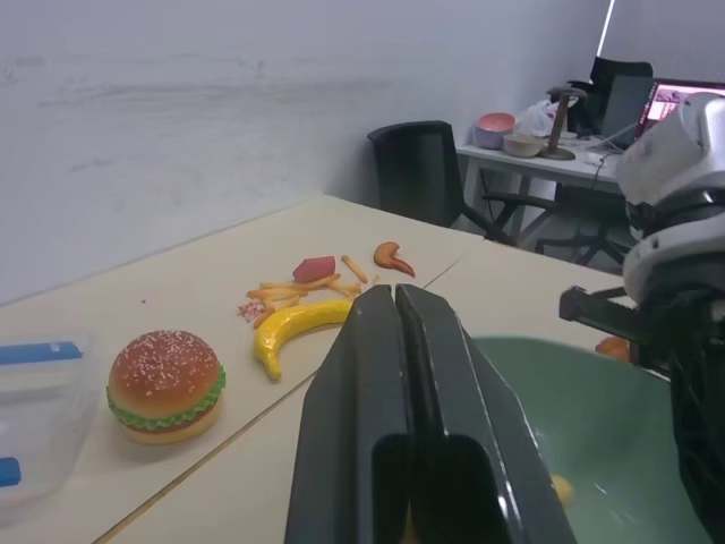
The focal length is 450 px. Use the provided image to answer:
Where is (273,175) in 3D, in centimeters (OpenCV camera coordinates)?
(-17.0, -19.4, 87.4)

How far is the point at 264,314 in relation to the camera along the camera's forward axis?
1.794 feet

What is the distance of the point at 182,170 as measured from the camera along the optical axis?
2.351 feet

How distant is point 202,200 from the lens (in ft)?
2.491

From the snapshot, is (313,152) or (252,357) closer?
(252,357)

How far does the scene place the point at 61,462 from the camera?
1.115 feet

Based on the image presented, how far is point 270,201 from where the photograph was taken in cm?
88.5

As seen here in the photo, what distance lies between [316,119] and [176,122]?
0.322 m

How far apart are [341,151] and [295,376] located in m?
0.685

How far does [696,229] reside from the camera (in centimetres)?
19.2

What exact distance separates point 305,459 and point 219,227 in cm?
79.1

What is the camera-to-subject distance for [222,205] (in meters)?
0.796

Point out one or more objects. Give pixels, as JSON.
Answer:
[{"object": "bowl", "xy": [589, 443]}]

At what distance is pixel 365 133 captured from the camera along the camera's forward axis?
1065mm

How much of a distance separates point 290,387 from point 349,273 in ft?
0.878

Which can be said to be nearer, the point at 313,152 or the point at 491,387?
the point at 491,387

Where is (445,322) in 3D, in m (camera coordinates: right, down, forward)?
(0.014, 0.008, 0.075)

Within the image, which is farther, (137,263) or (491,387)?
(137,263)
